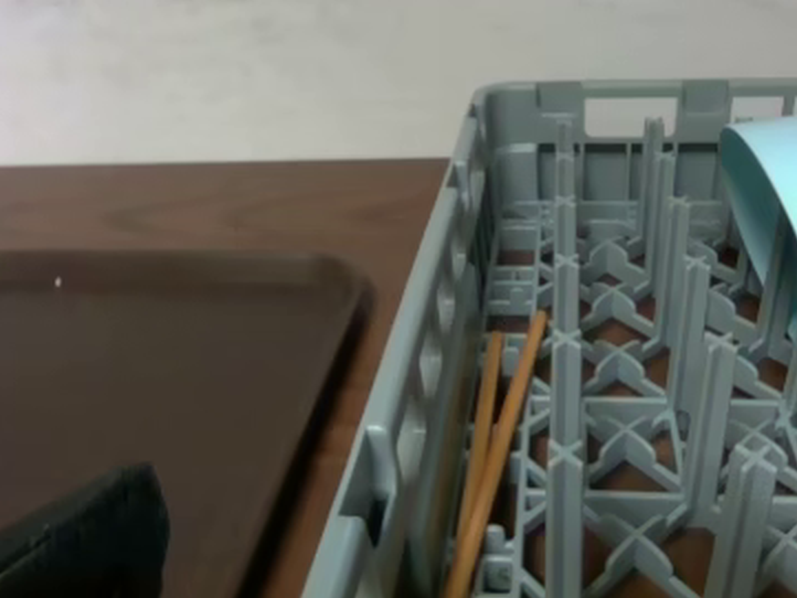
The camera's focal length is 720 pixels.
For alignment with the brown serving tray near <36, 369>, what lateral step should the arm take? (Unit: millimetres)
256 to the left
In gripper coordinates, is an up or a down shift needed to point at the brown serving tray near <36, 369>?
down
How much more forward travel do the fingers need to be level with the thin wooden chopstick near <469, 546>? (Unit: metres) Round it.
0.12
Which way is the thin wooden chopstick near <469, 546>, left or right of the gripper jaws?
left
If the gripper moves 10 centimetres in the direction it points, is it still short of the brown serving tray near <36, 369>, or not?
yes
